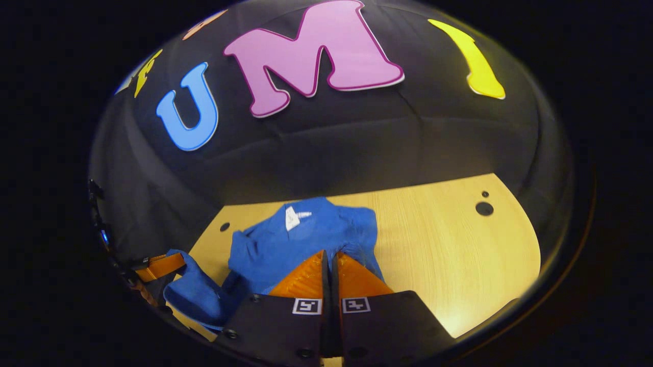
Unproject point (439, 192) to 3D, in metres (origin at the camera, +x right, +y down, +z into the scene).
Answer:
(0.309, 0.015, 0.381)

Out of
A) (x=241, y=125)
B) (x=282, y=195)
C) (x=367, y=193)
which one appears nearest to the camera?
(x=241, y=125)

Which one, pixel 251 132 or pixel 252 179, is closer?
pixel 251 132

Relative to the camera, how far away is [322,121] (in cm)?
35.3

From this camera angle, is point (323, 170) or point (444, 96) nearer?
point (444, 96)

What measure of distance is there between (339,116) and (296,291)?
0.37 metres

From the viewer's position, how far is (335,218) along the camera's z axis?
0.44 m

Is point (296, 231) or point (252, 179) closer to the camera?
point (296, 231)

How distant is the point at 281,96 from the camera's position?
314 mm

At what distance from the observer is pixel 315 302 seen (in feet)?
0.21

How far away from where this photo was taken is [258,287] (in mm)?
280

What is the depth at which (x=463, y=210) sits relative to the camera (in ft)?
0.98

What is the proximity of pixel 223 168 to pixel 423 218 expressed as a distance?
0.65m

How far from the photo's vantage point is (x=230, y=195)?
61.2 cm

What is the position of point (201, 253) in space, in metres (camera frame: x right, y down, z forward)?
(-0.495, 0.292, 0.446)

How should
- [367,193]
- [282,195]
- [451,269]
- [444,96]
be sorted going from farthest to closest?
[282,195]
[367,193]
[444,96]
[451,269]

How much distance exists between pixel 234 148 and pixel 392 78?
48.0cm

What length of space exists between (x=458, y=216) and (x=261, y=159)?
0.56 m

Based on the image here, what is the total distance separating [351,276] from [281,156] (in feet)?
1.36

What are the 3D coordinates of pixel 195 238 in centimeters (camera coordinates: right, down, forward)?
(-70.1, 30.3, 61.2)

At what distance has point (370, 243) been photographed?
0.33 meters

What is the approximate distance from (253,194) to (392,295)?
2.003 ft

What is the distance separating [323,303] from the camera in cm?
6.5
